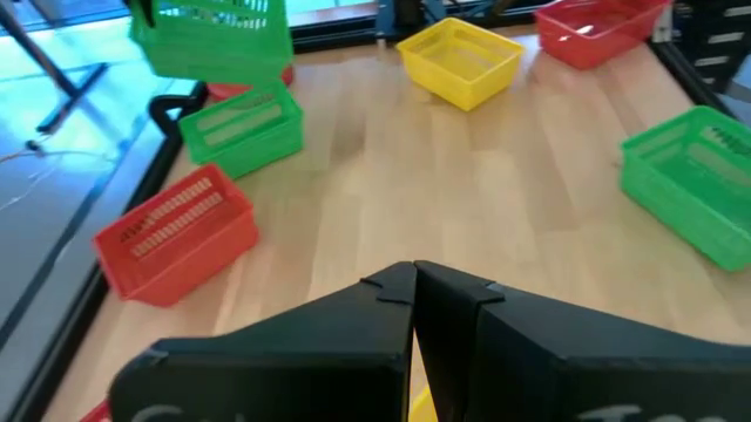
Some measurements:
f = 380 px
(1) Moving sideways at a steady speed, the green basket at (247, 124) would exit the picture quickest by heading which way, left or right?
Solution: Left
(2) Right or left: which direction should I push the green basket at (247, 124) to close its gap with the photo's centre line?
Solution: Right
